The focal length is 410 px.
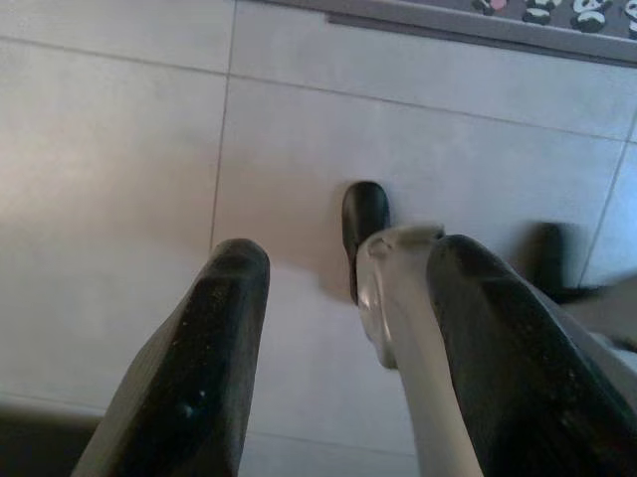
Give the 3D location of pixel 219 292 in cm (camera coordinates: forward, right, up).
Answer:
(7.1, -1.8, -1.0)

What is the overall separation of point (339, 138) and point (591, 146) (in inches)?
14.34

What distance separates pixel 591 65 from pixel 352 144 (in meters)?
0.346

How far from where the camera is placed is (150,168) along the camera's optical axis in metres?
0.576

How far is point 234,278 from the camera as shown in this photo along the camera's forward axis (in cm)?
7.5

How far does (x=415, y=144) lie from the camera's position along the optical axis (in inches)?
22.51

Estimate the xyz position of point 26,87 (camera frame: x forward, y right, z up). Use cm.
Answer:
(54.8, -40.1, 20.5)

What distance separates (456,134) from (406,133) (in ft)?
0.233

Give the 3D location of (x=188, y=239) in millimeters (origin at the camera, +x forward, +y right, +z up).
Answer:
(602, -196, -4)

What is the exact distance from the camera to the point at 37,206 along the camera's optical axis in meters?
0.585

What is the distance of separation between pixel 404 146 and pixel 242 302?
538 millimetres

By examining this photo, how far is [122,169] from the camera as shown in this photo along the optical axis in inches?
22.66

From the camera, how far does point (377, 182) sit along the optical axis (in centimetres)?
58.4

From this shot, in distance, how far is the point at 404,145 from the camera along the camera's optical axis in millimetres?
572

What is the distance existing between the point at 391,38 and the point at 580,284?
466 millimetres

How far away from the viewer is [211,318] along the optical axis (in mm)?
65

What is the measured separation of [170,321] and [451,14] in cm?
59.5

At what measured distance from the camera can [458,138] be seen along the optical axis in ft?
1.871
